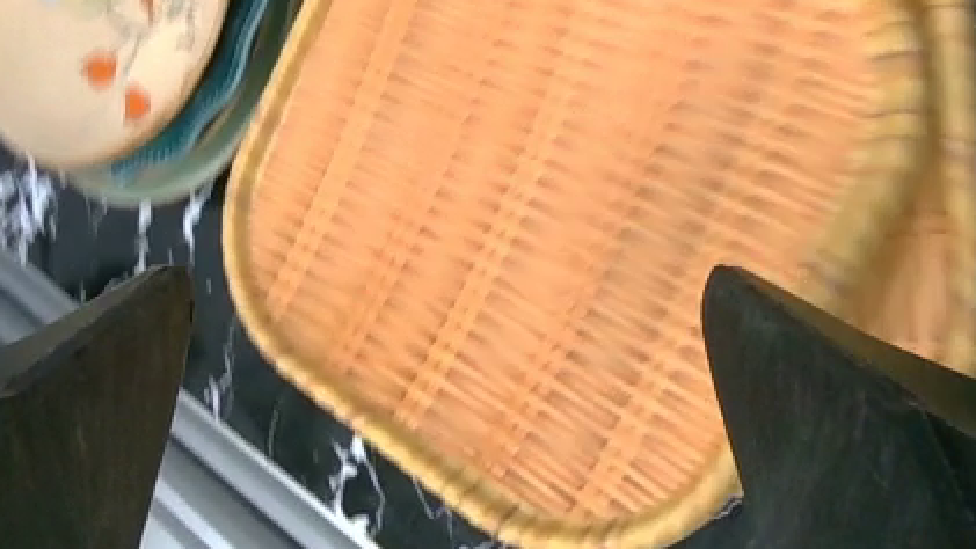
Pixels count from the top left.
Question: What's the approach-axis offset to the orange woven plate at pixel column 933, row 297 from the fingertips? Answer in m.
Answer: 0.040 metres

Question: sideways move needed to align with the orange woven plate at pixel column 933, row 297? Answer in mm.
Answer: right 123 millimetres

